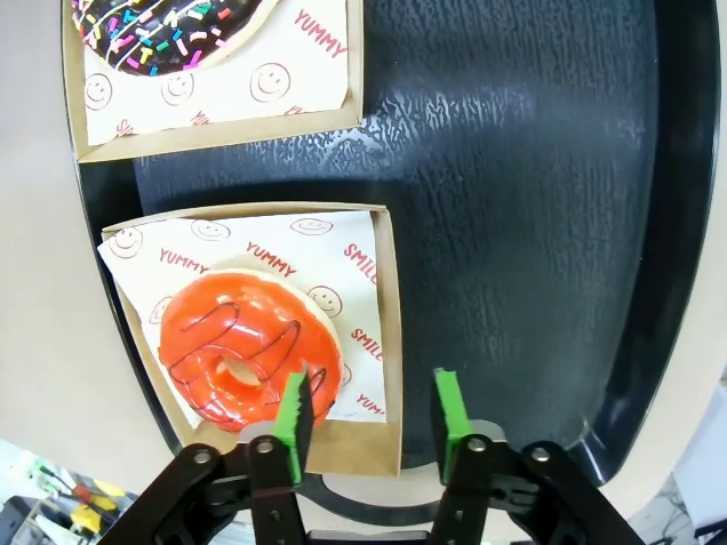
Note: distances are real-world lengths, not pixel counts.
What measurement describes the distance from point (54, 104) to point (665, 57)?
30.6 cm

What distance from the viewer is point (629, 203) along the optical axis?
160 mm

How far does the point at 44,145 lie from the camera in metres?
0.18

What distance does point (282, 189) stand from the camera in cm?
17.8

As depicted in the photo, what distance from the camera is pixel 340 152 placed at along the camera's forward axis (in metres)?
0.17

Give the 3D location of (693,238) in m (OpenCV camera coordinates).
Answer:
(0.143, -0.016, 0.139)

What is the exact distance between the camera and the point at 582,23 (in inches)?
5.19

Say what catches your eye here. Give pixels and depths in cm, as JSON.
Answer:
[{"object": "red donut", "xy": [242, 347], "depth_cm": 16.6}, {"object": "black tray", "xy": [545, 170], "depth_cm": 16.0}]

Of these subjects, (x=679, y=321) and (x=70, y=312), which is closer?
(x=679, y=321)

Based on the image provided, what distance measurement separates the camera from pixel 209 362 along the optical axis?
0.18 metres

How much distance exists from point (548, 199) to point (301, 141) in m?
0.11

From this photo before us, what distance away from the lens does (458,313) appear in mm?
193

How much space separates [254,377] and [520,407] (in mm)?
145

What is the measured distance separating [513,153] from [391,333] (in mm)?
93

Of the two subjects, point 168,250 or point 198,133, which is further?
point 168,250

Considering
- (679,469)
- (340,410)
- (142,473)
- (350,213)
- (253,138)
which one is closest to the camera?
(253,138)

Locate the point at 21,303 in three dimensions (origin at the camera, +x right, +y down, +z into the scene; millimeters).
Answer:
(-265, 22, 242)

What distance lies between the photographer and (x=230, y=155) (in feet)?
0.57
